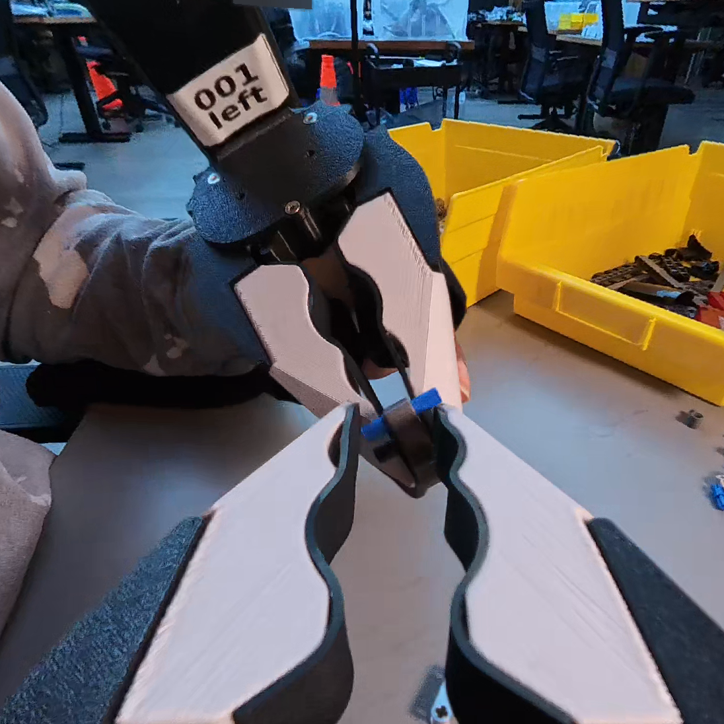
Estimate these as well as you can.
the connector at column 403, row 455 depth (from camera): 5.9 inches.
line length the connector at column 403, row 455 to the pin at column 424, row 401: 0.7 inches.
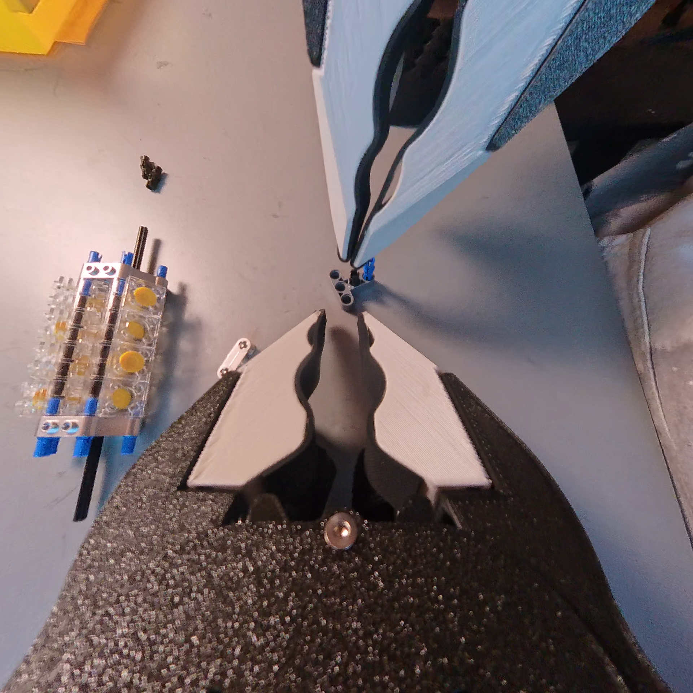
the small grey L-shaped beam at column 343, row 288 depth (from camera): 6.4 inches.
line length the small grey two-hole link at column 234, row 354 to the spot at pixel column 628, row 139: 15.1 inches.
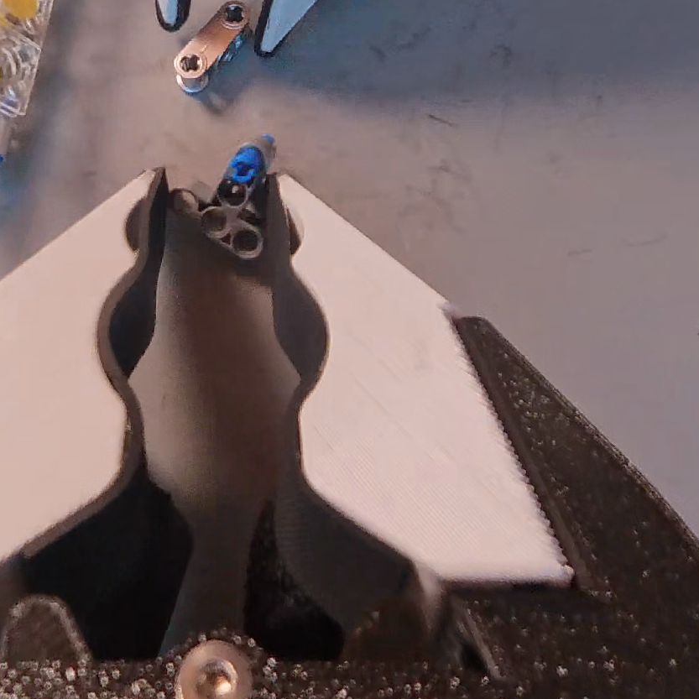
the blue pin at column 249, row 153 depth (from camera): 5.6 inches.
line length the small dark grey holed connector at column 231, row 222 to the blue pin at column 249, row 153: 0.6 inches.
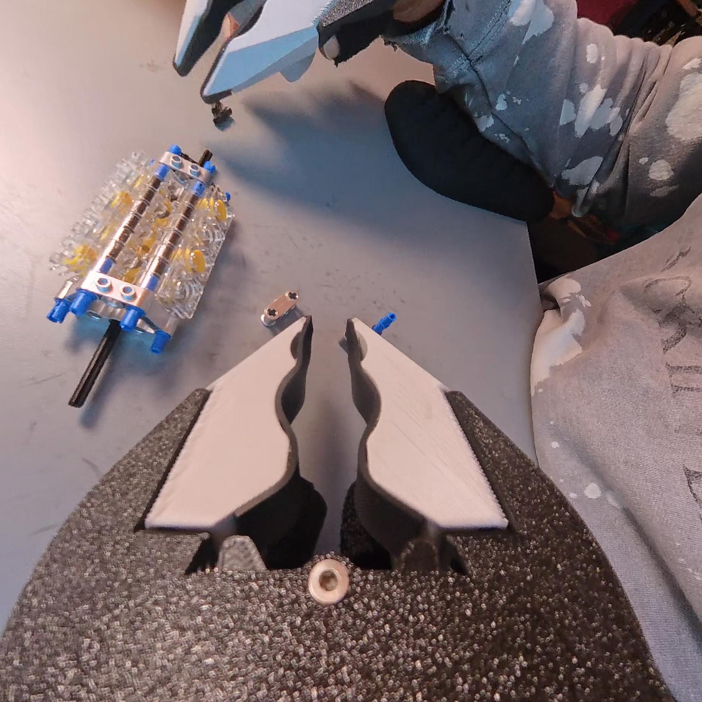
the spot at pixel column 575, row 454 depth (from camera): 8.2 inches.
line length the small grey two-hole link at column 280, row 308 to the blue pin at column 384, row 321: 2.2 inches.
